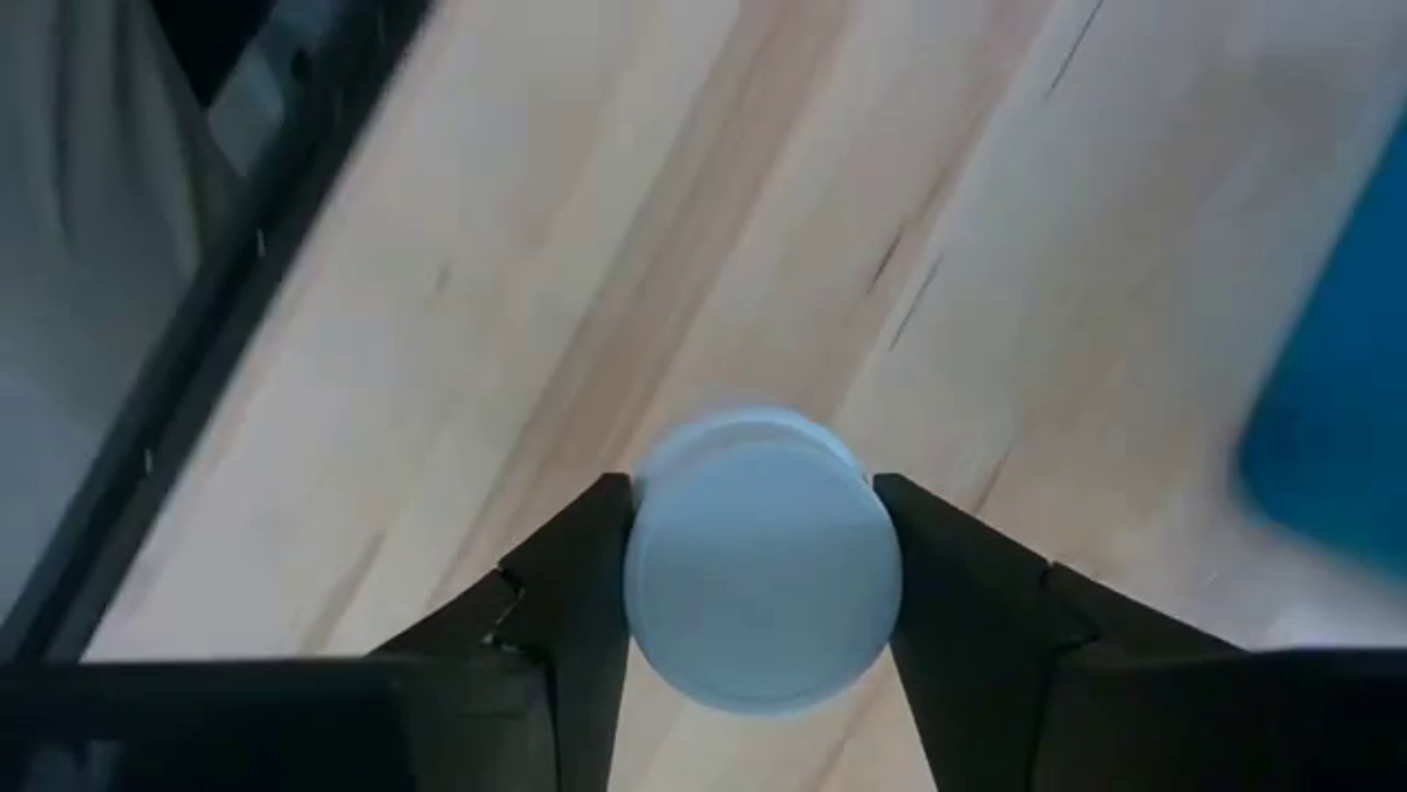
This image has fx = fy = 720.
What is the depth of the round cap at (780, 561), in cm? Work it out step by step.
Physical span ≈ 3.3 cm
Endpoints: (625, 561), (900, 561)
Apparent span = 900 - 625 = 275 px
Distance = focal length · physical span / apparent span = 720 · 3.3 / 275 = 8.6 cm
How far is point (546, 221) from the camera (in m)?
0.18
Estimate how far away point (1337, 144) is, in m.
0.19
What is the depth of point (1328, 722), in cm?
3.7
